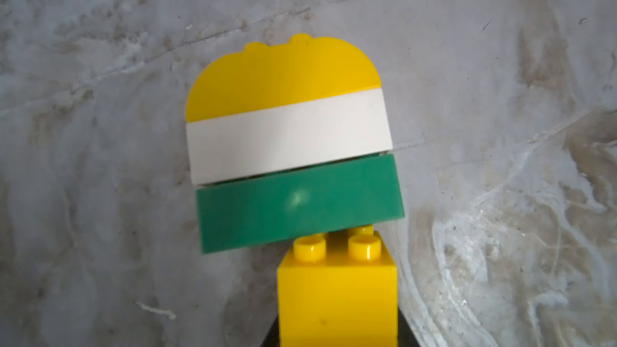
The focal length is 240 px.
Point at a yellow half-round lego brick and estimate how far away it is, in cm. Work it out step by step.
Position in the image: (305, 69)
Edges: (191, 88), (366, 56)
Apparent span = sqrt((366 - 191)^2 + (88 - 56)^2) = 178 px
Real span: about 5.7 cm
Depth = focal length * real span / apparent span = 240 * 5.7 / 178 = 7.7 cm
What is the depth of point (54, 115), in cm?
11.1
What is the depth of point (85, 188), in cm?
10.8
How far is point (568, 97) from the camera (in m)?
0.109
